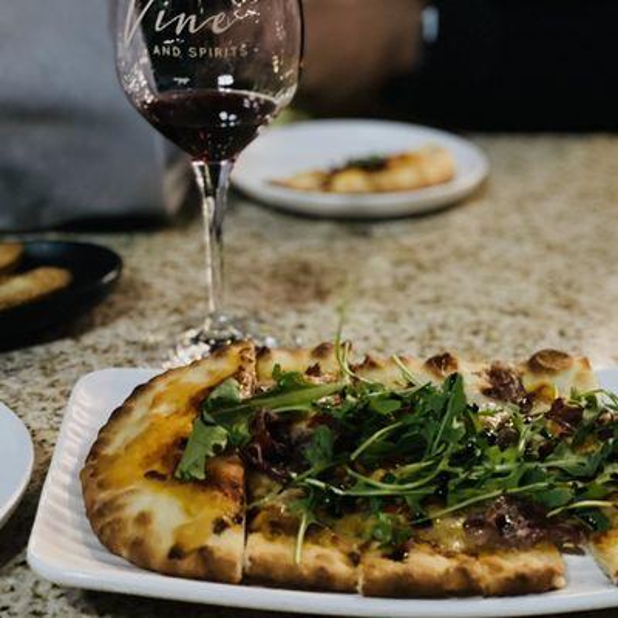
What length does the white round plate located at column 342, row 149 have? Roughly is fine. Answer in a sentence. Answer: Taking its longest dimension, the white round plate located at column 342, row 149 measures about 17 cm.
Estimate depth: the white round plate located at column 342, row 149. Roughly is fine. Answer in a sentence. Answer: Along the camera's viewing axis, the white round plate located at column 342, row 149 is 105 cm out.
